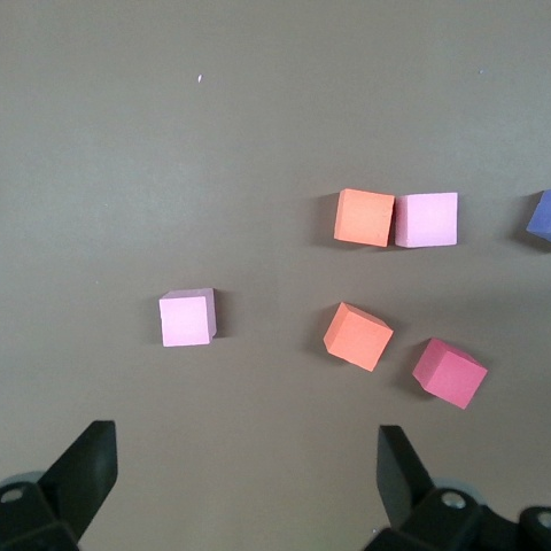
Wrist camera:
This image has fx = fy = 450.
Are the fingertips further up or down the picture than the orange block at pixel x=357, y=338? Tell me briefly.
In the picture, the fingertips appear further down.

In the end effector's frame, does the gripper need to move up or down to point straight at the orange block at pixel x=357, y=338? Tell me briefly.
You'd move down.

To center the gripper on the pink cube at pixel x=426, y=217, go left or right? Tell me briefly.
Pretty sure it's right.

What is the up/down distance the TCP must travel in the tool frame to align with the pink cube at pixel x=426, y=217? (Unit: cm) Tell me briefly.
Jog 10.5 centimetres up.

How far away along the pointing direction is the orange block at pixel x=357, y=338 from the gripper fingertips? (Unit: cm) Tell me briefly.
The orange block at pixel x=357, y=338: 39.2 centimetres.

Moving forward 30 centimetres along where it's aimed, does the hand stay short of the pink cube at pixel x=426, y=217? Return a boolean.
true

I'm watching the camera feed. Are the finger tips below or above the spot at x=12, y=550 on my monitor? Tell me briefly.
In the photo, the finger tips are above the spot at x=12, y=550.

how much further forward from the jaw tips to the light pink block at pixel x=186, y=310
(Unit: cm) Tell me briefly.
Roughly 39.3 centimetres.

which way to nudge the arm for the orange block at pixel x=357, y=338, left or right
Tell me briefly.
The answer is right.

